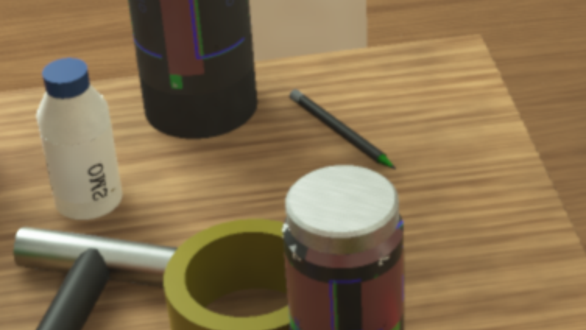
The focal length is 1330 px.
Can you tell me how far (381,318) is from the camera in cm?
70.0

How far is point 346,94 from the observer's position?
102.7 cm

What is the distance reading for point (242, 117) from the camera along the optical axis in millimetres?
997

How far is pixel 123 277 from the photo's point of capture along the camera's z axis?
0.86 metres

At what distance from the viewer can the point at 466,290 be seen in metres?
0.85

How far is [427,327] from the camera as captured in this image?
82.3 cm

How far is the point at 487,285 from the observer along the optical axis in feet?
2.79

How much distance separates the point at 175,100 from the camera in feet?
3.19

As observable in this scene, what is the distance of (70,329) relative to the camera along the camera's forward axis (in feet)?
2.65
